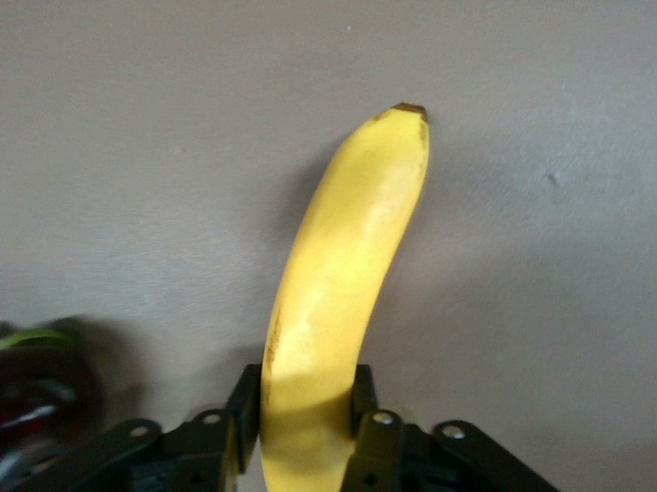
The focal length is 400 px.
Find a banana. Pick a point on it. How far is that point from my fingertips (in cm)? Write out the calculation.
Where the fingertips would meet: at (306, 400), depth: about 16.4 cm
Banana: at (365, 197), depth: about 12.8 cm
Ahead = object depth - fingertip depth = 12.8 - 16.4 = -3.6 cm
Right of the fingertips: about 2.1 cm
Down from the fingertips: about -7.9 cm
Straight-line distance = sqrt(ahead^2 + right^2 + down^2) = sqrt((-3.6)^2 + 2.1^2 + (-7.9)^2) = 8.9 cm
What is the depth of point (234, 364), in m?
0.172
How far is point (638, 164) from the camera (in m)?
0.170
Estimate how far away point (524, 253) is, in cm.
17.1
